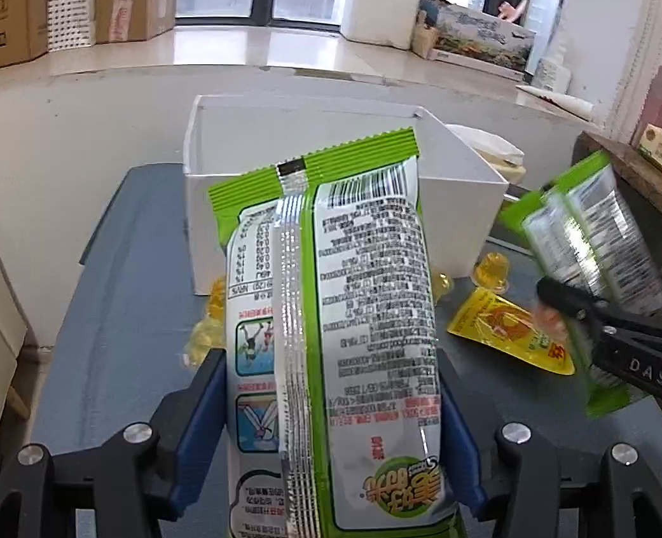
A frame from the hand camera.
Operator: How much distance separates the camera from point x=227, y=337?
Robot: In this image, the depth of point x=227, y=337 is roughly 113 mm.
Operator: How much distance separates the camera from point x=634, y=341?
Robot: In this image, the depth of point x=634, y=341 is roughly 136 mm.
Operator: How much distance separates the camera from point x=370, y=229?
Robot: In this image, the depth of point x=370, y=229 is roughly 112 mm.
Operator: How much distance separates the camera from point x=284, y=126?
Robot: In this image, the depth of point x=284, y=126 is roughly 451 mm.
Operator: How much distance separates the camera from point x=202, y=152?
Robot: In this image, the depth of point x=202, y=152 is roughly 443 mm.
Operator: How much distance separates the camera from point x=517, y=424?
Robot: In this image, the depth of point x=517, y=424 is roughly 76 mm.
Operator: What's the camera depth reading for point x=255, y=400?
Robot: The distance from the camera to point x=255, y=400 is 102 mm.
